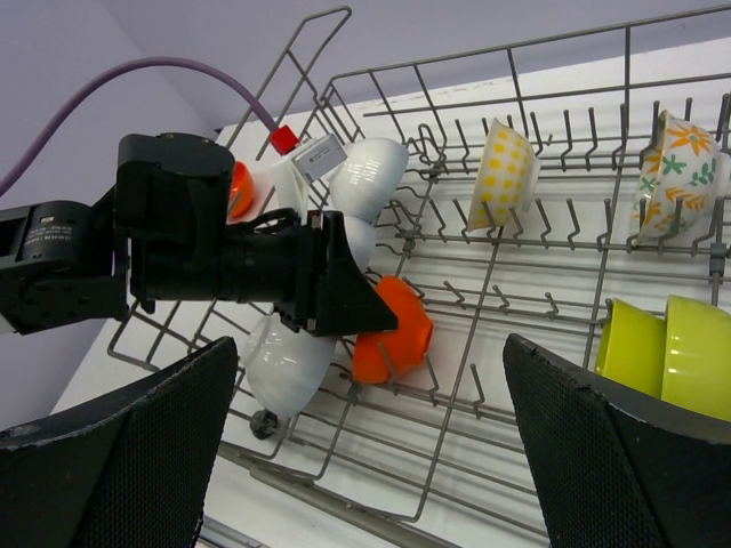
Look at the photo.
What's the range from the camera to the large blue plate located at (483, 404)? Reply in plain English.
I don't see any large blue plate in this image.
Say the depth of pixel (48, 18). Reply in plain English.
Along the camera's viewing axis, pixel (48, 18) is 75.1 cm out.
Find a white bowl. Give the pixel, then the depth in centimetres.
(286, 359), 42.7 cm
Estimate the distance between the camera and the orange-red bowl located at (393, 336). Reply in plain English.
The orange-red bowl located at (393, 336) sits 41.9 cm from the camera.
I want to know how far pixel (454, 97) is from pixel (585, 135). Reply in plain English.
Taking depth into account, pixel (454, 97) and pixel (585, 135) are 21.1 cm apart.
